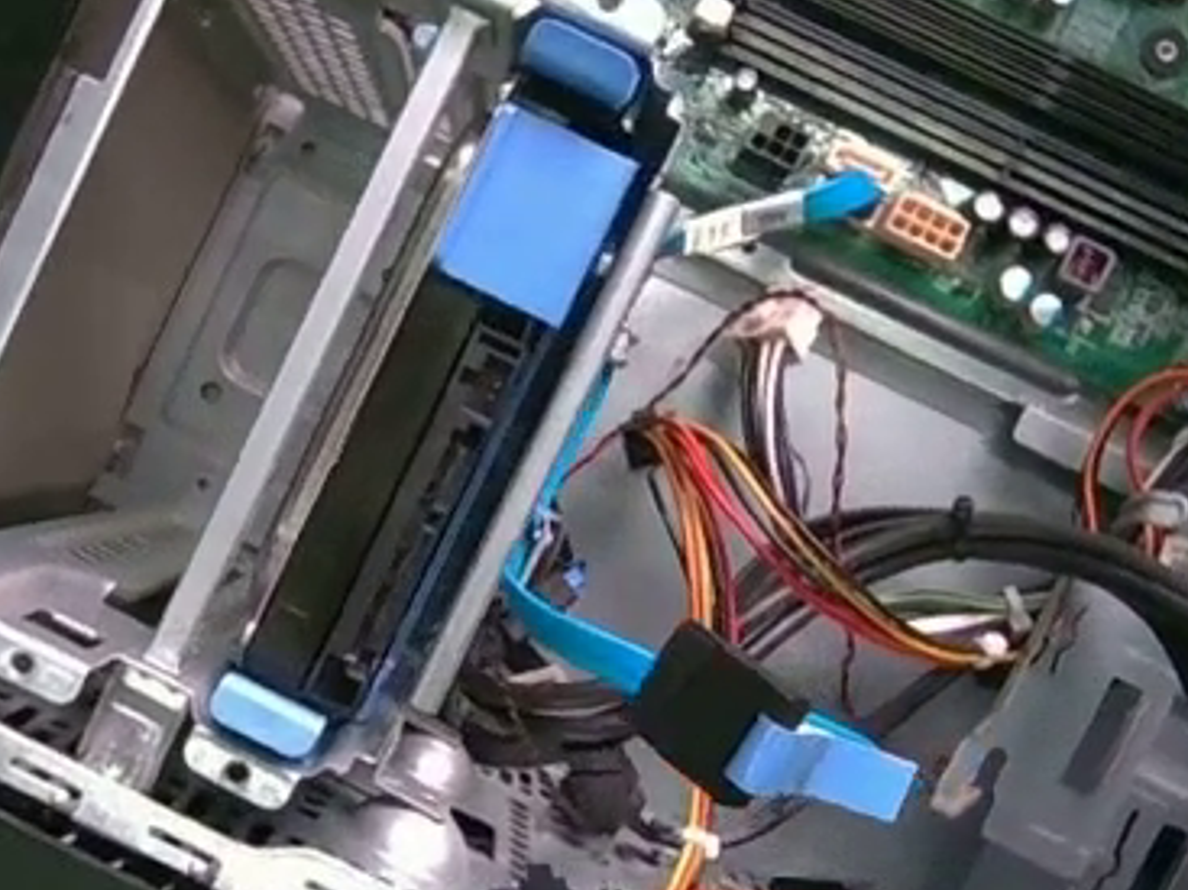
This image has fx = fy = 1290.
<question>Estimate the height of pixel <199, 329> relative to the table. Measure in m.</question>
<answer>0.000</answer>
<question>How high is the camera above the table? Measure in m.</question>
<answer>0.344</answer>
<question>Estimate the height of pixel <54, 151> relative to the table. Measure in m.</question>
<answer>0.166</answer>
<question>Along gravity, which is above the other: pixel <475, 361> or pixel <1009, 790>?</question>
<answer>pixel <475, 361></answer>
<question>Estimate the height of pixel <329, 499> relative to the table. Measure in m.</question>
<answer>0.150</answer>
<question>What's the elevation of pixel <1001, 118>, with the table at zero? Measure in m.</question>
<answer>0.017</answer>
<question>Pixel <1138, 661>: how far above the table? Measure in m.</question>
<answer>0.055</answer>
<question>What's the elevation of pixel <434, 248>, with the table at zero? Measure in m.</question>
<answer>0.151</answer>
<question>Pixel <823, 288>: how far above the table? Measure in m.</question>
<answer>0.000</answer>
